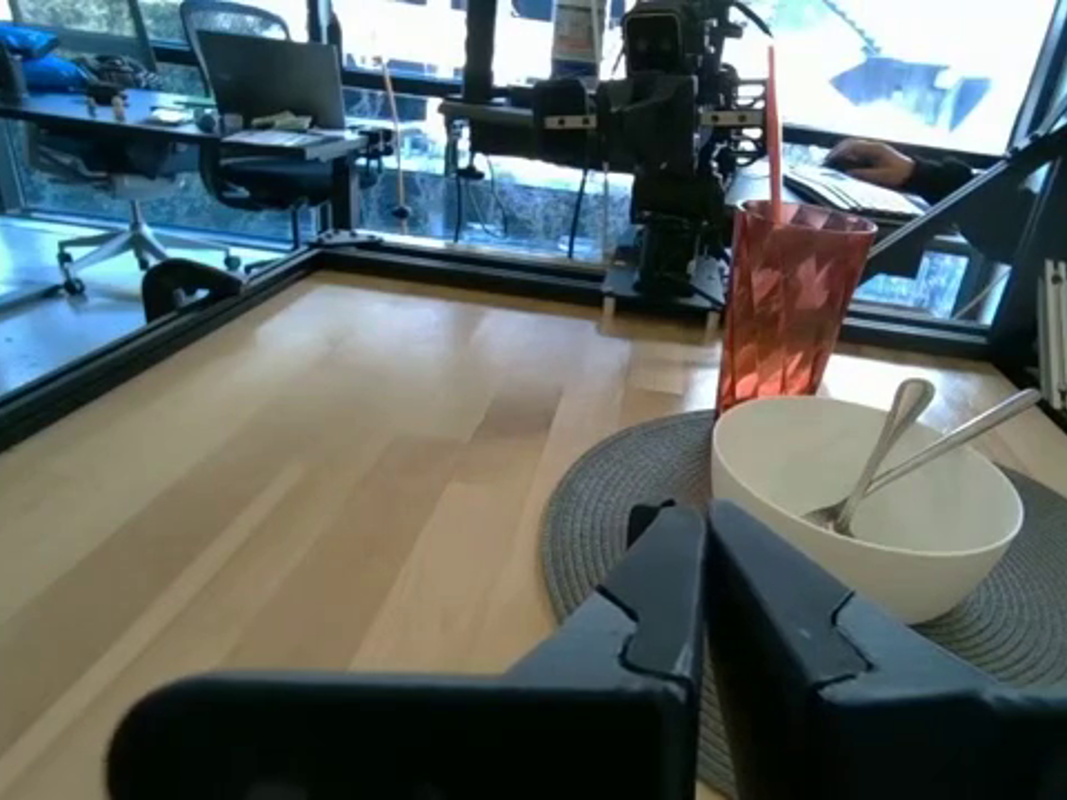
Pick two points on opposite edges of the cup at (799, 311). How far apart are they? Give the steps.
Actual span ≈ 7.7 cm
Edges: (728, 305), (843, 316)
Apparent span = √((843 - 728)² + (316 - 305)²) = 116 px
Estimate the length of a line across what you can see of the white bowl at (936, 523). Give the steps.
Actual span ≈ 15.7 cm
Edges: (742, 405), (989, 570)
Apparent span = √((989 - 742)² + (570 - 405)²) = 297 px
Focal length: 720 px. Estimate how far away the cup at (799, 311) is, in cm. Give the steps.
Depth = focal length × actual span / apparent span = 720 × 7.7 / 116 = 47.8 cm
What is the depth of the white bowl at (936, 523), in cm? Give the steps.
Depth = focal length × actual span / apparent span = 720 × 15.7 / 297 = 38.1 cm
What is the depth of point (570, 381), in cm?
57.2
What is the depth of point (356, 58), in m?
2.90
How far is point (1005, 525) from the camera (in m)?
0.35
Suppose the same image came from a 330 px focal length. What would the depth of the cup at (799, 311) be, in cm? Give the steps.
Depth = focal length × actual span / apparent span = 330 × 7.7 / 116 = 21.9 cm
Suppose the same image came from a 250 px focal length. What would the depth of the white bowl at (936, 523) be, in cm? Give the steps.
Depth = focal length × actual span / apparent span = 250 × 15.7 / 297 = 13.2 cm
